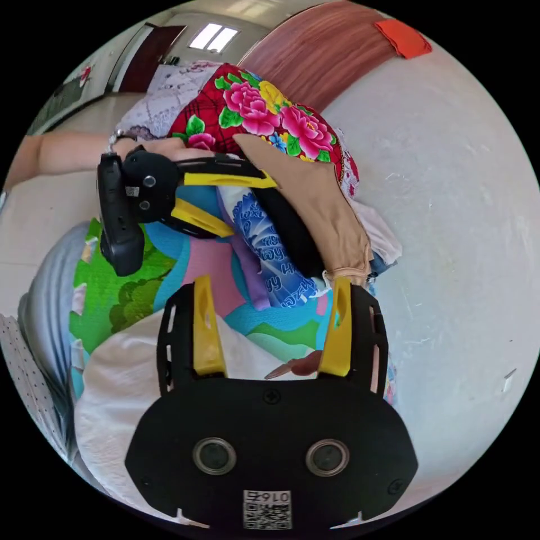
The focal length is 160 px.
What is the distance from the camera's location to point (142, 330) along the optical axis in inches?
6.71

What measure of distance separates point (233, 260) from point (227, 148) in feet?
1.103

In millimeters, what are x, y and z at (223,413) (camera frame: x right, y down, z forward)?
(-16, 45, 39)

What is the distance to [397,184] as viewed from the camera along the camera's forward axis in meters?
0.654

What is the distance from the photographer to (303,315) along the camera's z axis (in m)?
0.386

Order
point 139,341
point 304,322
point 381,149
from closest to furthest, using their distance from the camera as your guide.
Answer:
point 139,341, point 304,322, point 381,149

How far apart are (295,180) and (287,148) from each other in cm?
35.2

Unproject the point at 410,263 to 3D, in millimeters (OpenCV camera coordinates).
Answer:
(776, -65, 690)

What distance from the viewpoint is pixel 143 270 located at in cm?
21.2

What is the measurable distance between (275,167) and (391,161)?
34.61 inches

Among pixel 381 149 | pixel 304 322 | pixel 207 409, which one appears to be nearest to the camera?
pixel 207 409

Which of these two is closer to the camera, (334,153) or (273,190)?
(273,190)

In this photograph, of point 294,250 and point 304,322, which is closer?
point 294,250

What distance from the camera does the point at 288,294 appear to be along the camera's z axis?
254 mm

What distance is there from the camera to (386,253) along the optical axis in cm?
48.0

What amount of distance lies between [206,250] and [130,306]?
0.172 m

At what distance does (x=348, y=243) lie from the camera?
0.312 metres

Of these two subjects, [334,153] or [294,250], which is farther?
[334,153]

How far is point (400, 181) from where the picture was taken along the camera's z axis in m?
0.633

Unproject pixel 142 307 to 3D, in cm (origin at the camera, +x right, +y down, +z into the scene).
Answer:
(-20.2, 5.1, 19.4)

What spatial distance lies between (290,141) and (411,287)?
96.1 centimetres

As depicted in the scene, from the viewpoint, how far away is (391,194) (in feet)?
2.302

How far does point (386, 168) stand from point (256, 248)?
1.003m
